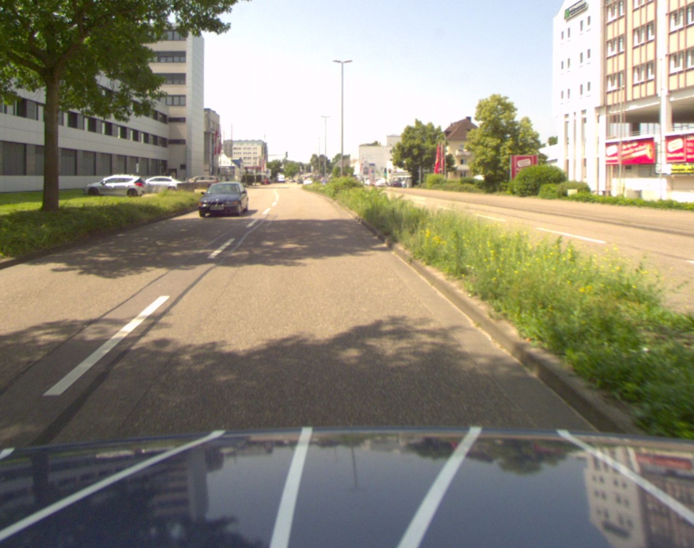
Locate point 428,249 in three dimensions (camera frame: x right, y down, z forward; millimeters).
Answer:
(1221, -411, 7928)

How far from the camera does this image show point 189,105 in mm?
69062

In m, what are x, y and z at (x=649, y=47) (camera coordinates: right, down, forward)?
(22.11, -16.68, 36.08)

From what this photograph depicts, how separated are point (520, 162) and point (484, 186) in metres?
8.38

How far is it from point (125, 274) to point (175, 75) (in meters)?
69.8

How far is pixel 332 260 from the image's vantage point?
9.73 meters

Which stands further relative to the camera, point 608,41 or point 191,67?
point 191,67

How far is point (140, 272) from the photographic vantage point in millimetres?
8776

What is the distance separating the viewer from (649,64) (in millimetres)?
36461

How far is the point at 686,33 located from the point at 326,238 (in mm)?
33804

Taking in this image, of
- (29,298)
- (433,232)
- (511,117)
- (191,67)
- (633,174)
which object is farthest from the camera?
(191,67)

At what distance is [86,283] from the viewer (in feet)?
25.9

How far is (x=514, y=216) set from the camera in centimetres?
2209

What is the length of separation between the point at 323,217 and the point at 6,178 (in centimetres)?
2380

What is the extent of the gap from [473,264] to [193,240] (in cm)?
829

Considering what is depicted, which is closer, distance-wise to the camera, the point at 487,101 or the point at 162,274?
the point at 162,274

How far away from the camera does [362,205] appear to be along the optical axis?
19.5m

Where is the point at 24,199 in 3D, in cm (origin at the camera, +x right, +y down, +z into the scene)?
(-1686, -378, 2442)

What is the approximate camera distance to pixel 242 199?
20.2 m

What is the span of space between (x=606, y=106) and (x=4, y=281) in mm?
45988

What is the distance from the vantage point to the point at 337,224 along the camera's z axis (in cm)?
1648

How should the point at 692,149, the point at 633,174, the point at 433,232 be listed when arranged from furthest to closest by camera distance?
1. the point at 633,174
2. the point at 692,149
3. the point at 433,232

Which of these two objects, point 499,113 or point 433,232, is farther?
point 499,113
